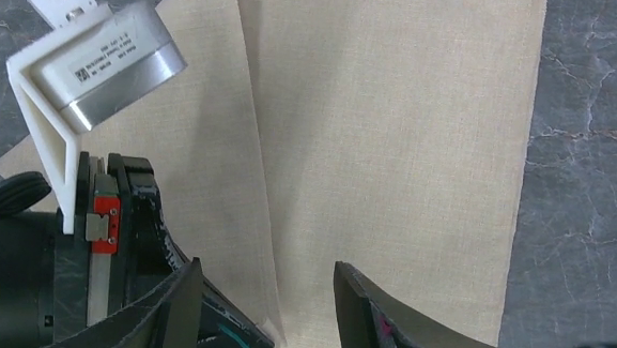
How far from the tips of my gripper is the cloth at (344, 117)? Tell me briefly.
I'd put it at 0.144m.
